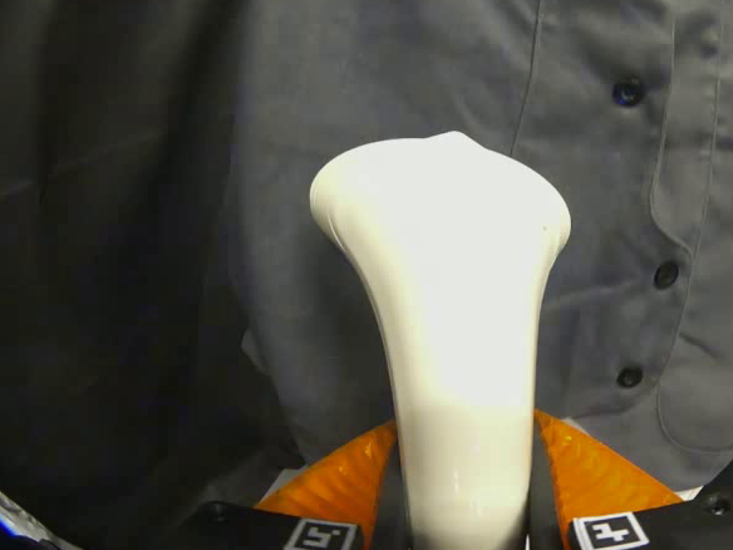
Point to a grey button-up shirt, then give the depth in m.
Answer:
[574,96], 0.166 m

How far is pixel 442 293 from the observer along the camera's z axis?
0.11 meters

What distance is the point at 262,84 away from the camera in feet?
0.63

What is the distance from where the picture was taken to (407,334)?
0.11 meters

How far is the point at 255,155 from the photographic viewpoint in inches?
8.27

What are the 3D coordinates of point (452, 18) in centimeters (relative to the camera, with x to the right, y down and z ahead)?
(3.4, -14.8, 16.6)

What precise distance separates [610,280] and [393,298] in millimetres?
138

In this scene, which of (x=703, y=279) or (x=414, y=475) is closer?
(x=414, y=475)

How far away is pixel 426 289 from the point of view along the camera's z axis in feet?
0.37

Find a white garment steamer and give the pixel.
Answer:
[446,286]

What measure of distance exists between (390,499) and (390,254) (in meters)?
0.08

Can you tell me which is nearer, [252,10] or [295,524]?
[295,524]

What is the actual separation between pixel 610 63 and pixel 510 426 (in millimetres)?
195

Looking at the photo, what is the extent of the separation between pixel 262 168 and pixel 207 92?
6.8 centimetres

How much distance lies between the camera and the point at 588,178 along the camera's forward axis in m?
0.18

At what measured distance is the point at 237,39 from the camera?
0.611ft

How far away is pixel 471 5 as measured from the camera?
162mm

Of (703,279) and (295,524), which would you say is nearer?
(295,524)

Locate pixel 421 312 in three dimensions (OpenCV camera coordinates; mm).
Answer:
(15, 12, 112)
